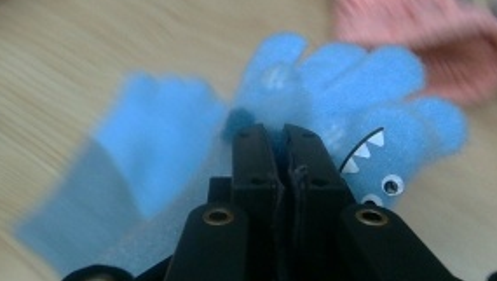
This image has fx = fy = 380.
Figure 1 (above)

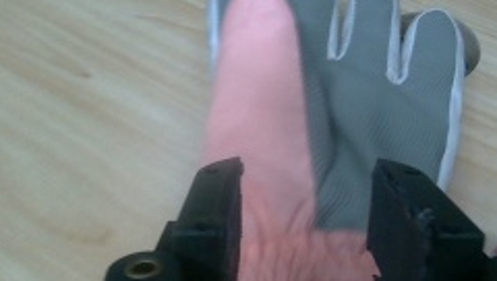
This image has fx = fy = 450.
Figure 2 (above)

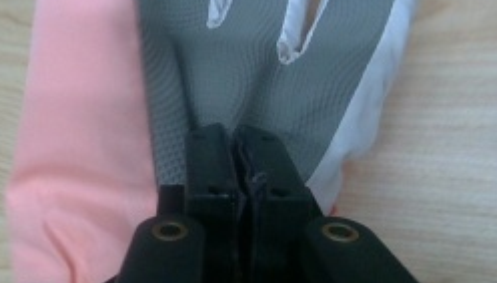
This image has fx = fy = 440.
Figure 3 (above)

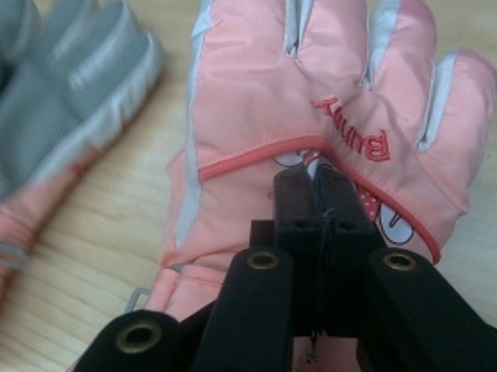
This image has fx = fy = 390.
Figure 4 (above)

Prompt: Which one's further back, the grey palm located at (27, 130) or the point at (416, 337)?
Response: grey palm located at (27, 130)

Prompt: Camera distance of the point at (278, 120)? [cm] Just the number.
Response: 12.3

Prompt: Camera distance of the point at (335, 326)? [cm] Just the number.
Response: 8.1

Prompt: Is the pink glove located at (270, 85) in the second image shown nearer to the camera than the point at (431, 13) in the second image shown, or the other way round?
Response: pink glove located at (270, 85) in the second image shown

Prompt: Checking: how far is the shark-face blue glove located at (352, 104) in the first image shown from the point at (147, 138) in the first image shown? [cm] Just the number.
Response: 14.3

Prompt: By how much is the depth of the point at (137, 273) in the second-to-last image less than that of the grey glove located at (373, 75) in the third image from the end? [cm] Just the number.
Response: 12.1

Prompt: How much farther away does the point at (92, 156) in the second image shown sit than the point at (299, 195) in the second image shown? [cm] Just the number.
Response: 7.5

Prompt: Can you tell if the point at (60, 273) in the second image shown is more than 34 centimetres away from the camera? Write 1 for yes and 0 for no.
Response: 0

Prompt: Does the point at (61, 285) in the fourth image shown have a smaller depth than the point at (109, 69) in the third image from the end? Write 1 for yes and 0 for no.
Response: 1

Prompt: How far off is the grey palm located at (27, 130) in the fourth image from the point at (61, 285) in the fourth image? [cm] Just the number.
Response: 7.7

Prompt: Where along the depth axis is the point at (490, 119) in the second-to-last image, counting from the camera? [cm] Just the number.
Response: 14.6

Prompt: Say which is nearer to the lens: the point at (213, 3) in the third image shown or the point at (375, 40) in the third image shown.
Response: point at (375, 40) in the third image shown

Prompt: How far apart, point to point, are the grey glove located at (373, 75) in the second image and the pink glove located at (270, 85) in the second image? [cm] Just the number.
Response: 4.9

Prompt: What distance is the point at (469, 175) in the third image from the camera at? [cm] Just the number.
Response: 14.0

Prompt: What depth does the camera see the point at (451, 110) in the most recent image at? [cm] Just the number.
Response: 13.8

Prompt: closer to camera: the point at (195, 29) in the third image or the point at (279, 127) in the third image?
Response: point at (279, 127) in the third image

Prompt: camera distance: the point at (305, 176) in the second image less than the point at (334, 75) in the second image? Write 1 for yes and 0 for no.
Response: 1

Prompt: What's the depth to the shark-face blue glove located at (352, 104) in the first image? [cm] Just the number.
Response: 9.9

